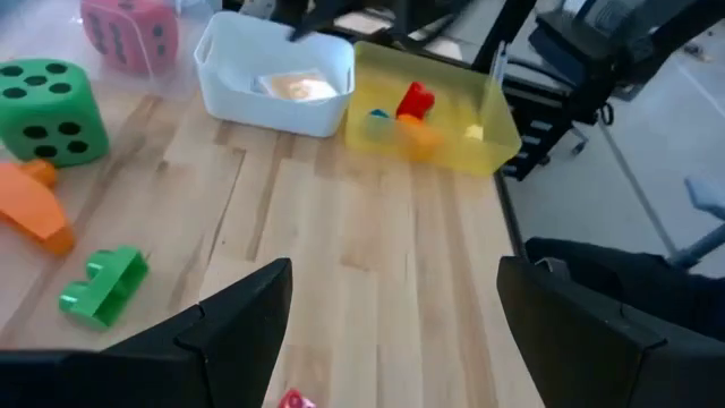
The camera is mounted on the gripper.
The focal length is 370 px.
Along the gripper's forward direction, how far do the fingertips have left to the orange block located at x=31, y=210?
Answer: 0.198 m.
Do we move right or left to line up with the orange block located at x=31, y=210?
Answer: Left.
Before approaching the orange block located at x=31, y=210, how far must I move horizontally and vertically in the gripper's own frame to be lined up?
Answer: Left by 0.302 m, down by 0.055 m.
